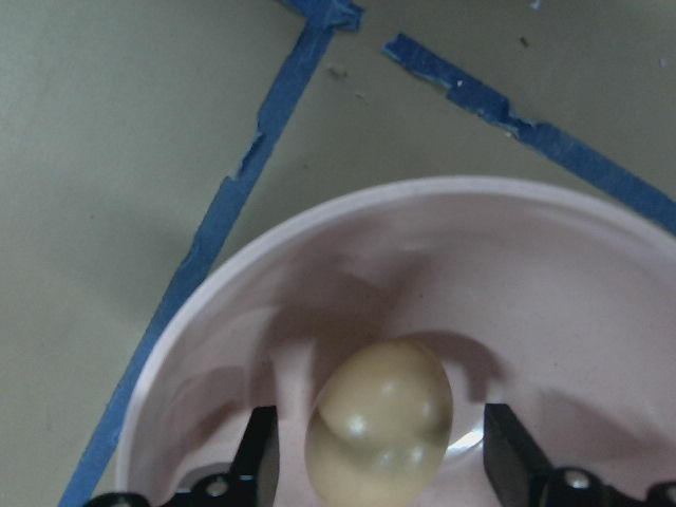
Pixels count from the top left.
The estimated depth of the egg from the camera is 5.6 inches.
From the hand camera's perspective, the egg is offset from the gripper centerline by 0.4 inches up.
